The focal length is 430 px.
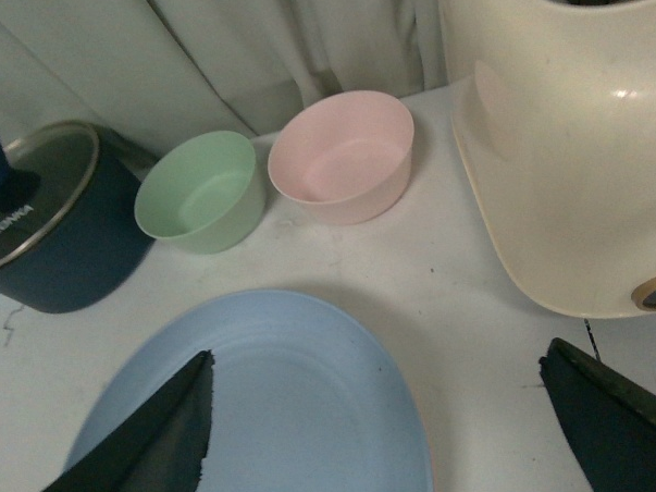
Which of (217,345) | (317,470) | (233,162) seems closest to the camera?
(317,470)

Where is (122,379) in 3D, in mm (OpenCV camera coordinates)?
(-141, 91, 291)

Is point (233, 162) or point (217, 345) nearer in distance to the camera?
point (217, 345)

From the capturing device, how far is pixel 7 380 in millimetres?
378

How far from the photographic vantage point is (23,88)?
14.72 inches

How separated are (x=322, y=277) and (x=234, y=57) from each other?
195mm

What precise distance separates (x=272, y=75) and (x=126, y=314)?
9.50 inches

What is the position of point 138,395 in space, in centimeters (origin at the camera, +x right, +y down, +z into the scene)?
(-13.2, 10.5, 29.7)

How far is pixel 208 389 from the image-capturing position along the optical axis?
9.8 cm

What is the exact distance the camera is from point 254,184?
35.1cm

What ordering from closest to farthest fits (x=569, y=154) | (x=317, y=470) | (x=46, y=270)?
1. (x=569, y=154)
2. (x=317, y=470)
3. (x=46, y=270)

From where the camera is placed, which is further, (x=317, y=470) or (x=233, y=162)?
(x=233, y=162)

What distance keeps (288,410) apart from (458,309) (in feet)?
0.412

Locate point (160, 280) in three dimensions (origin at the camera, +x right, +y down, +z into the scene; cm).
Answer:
(-14.9, 3.1, 38.1)

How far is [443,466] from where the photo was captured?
22.6cm

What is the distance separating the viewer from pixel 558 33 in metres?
0.149

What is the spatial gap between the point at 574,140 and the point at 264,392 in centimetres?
22.7

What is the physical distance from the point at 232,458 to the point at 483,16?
0.275 m

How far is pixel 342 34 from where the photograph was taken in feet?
1.078

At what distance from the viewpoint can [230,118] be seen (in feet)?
1.350

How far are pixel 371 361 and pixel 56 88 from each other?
355 millimetres

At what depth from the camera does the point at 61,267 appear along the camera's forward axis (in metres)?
0.349

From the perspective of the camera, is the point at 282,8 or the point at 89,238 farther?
the point at 89,238
